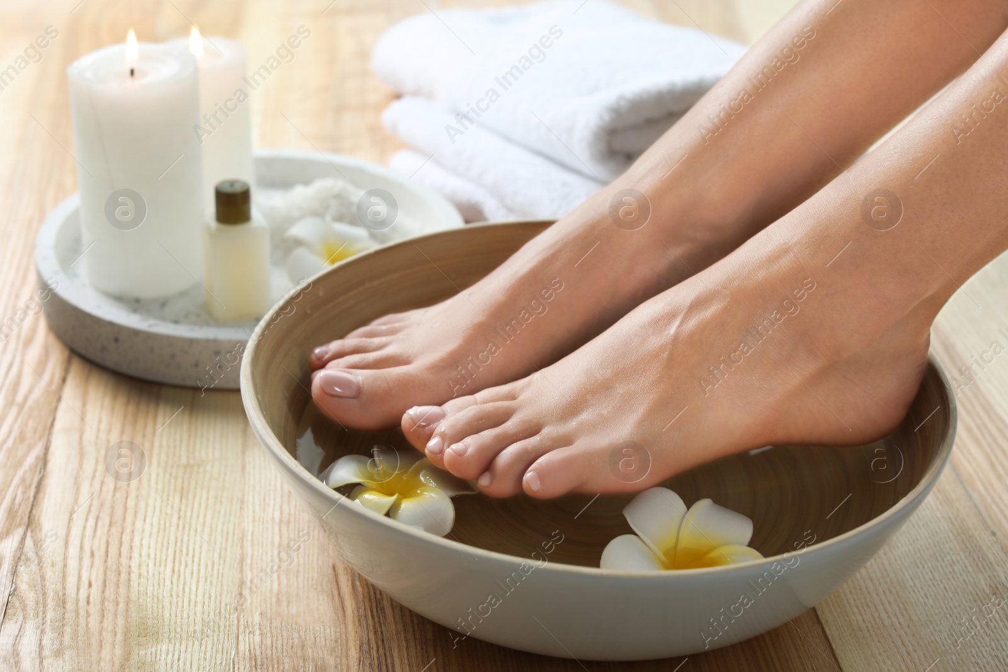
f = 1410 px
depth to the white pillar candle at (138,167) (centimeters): 80
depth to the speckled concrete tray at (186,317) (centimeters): 83
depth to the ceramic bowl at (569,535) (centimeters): 66
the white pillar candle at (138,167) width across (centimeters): 7
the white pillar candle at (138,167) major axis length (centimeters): 15
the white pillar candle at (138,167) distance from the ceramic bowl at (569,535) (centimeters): 34
